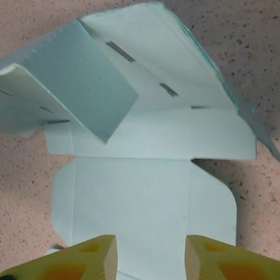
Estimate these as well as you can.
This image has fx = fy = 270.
Robot, how far are your fingertips from the box at (145, 194) in centimeters? No need to be exact.

14 centimeters

